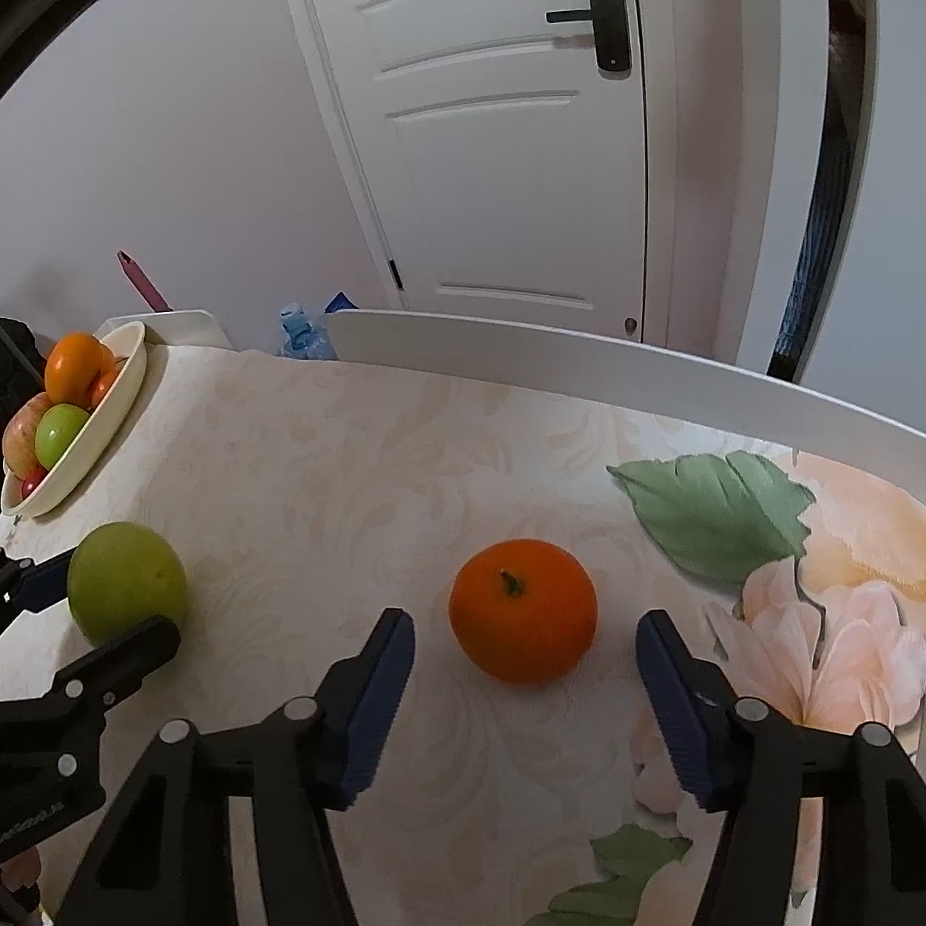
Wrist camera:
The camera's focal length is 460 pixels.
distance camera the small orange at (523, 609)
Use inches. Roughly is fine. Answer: around 4 inches
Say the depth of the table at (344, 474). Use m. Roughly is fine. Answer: around 0.17 metres
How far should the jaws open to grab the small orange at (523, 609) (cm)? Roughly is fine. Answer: around 4 centimetres
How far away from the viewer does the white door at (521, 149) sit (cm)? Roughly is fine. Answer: around 77 centimetres
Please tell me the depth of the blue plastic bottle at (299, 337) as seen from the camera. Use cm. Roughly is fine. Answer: around 83 centimetres
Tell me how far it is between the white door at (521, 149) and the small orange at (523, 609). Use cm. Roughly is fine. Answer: around 104 centimetres
